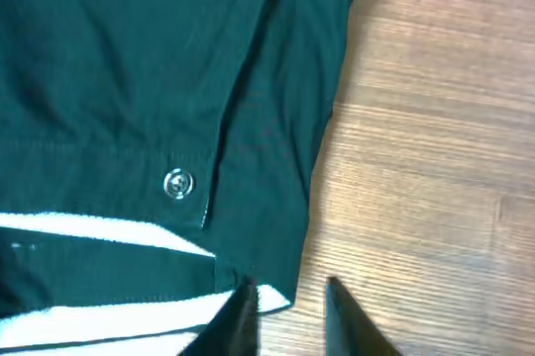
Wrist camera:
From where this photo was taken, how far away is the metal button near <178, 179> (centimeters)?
I'd say 16.1cm.

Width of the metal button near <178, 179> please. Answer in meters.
roughly 0.014m

